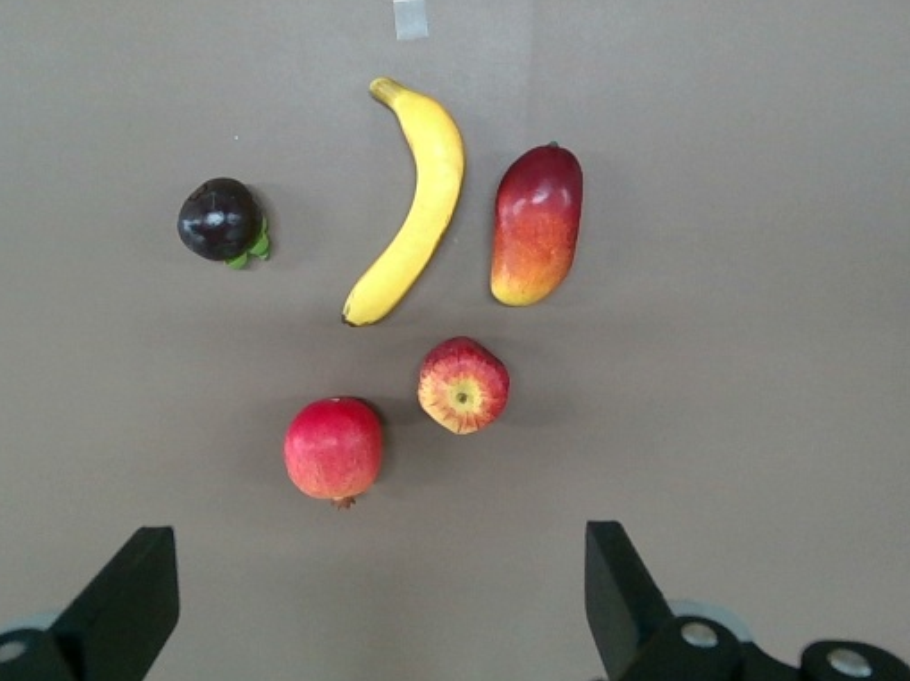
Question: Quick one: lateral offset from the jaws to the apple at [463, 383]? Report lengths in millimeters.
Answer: right by 35 millimeters

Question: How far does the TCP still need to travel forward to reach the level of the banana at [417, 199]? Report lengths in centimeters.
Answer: 35.9 centimeters

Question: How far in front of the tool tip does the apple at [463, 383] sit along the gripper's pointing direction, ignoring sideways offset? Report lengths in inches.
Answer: 13.5 inches

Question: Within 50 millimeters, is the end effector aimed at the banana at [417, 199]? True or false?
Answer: false

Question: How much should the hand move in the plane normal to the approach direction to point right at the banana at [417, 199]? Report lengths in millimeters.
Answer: right by 1 millimeter; up by 89 millimeters

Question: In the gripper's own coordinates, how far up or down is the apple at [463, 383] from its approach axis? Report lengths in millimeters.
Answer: down by 46 millimeters

